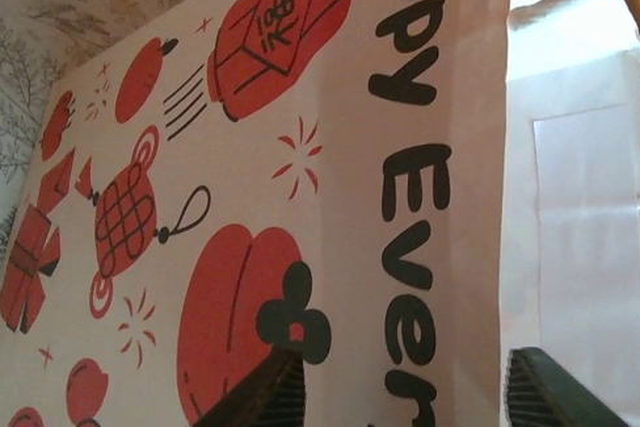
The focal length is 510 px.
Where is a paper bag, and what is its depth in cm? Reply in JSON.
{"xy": [325, 163], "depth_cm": 11.6}
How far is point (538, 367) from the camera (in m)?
0.080
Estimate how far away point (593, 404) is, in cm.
6.8
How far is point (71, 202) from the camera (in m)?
0.203
